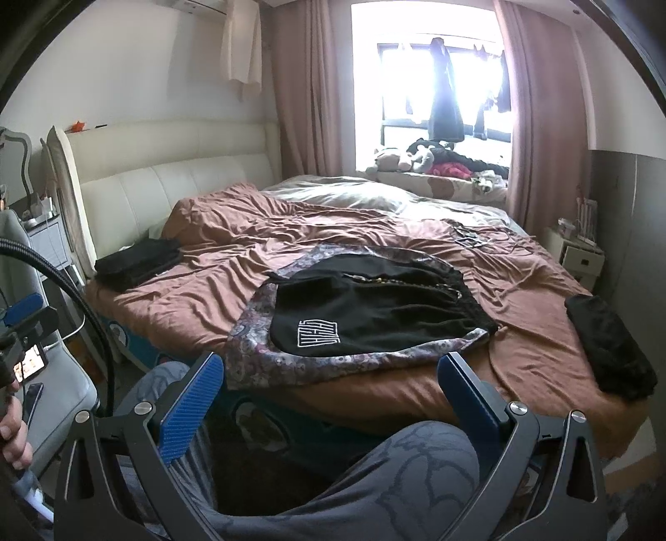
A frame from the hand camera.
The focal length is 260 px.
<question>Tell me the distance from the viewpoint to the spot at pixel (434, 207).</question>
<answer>approximately 149 centimeters</answer>
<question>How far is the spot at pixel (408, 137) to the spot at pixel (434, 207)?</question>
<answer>approximately 132 centimeters</answer>
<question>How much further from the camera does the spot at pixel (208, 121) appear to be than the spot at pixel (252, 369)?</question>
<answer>approximately 94 centimeters</answer>
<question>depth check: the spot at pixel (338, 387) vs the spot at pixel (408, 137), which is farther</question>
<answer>the spot at pixel (408, 137)</answer>
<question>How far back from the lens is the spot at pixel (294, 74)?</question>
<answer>approximately 161 centimeters</answer>
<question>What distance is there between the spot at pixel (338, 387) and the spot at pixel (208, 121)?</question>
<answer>approximately 170 centimeters</answer>
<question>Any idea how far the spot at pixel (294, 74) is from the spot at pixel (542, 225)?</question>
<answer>approximately 220 centimeters</answer>
